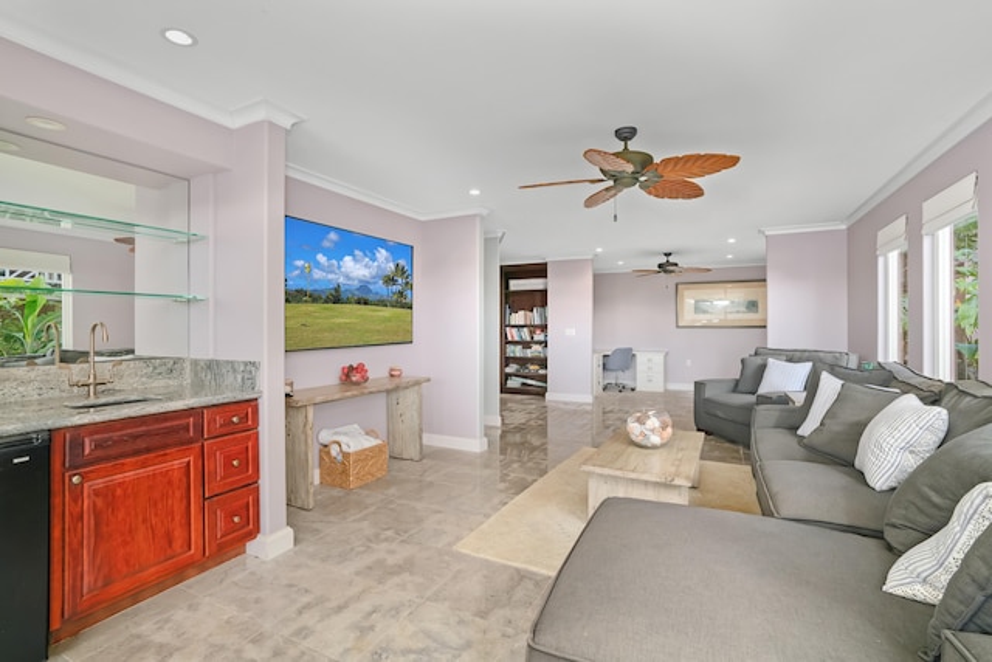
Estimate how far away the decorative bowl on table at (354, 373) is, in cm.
386.7
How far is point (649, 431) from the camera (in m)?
3.016
